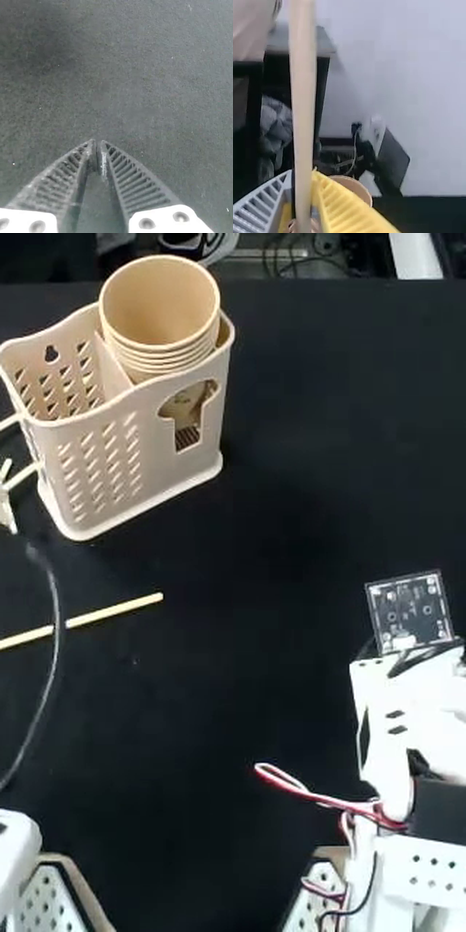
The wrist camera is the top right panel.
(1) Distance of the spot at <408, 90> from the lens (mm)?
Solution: 1413 mm
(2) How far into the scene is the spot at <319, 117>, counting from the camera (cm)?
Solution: 179.0 cm
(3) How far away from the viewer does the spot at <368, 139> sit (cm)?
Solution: 182.0 cm
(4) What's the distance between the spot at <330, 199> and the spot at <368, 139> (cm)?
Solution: 171.5 cm
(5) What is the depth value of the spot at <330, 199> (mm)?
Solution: 111 mm
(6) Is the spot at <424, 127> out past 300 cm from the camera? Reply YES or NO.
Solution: NO
